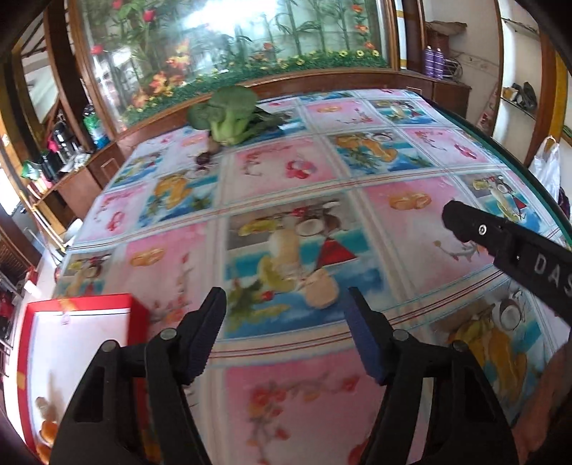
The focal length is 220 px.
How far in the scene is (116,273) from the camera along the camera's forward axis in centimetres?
19.4

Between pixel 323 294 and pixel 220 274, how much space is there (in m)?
0.08

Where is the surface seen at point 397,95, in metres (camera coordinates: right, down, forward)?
(0.272, -0.334, 0.394)

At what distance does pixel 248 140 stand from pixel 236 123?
0.04m

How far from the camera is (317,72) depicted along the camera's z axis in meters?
0.90

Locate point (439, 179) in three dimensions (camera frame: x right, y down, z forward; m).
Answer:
(0.184, -0.066, 0.206)

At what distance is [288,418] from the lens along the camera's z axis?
96 millimetres

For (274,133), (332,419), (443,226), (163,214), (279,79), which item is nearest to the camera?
(332,419)

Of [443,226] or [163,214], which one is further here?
[163,214]

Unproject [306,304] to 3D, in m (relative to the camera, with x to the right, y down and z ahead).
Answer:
(0.016, 0.047, 0.145)

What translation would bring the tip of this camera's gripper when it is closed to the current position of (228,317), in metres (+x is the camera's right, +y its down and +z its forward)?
(-0.040, 0.024, 0.018)

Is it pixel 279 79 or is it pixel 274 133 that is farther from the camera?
pixel 279 79

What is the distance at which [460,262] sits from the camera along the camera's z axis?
13.8 cm

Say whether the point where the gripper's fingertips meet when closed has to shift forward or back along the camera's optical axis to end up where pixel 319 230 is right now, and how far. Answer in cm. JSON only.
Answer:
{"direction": "forward", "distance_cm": 5.7}

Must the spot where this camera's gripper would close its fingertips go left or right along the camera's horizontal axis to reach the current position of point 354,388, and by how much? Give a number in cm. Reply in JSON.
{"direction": "right", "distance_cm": 4.2}

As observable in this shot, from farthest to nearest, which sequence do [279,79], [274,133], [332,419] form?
1. [279,79]
2. [274,133]
3. [332,419]

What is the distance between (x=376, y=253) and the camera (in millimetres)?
162

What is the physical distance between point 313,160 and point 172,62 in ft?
3.71

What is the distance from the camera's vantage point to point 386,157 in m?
0.24

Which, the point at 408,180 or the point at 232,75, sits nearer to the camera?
the point at 408,180

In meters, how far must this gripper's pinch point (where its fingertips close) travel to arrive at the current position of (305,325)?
0.03

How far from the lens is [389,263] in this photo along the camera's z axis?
15.4 cm

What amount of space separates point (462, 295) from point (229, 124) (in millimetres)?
361

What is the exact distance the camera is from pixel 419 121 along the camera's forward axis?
1.049 feet

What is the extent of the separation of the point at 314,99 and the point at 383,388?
19.71 inches

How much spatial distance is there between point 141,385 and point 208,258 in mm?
125

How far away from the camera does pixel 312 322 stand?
0.14 metres
